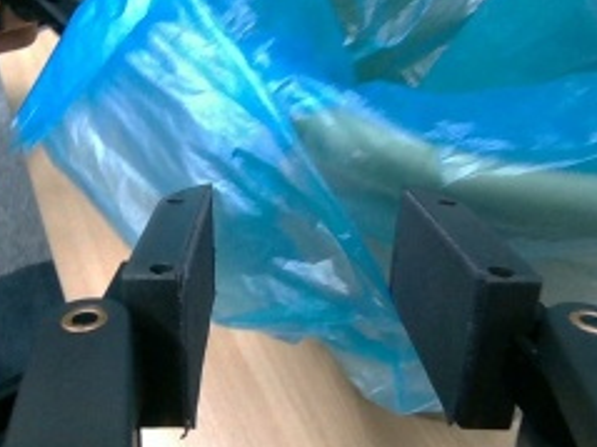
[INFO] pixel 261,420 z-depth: 271 mm.
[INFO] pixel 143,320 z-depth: 71 mm.
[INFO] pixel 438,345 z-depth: 88 mm.
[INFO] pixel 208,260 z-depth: 92 mm.
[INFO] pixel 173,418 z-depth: 78 mm.
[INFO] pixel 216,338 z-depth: 298 mm.
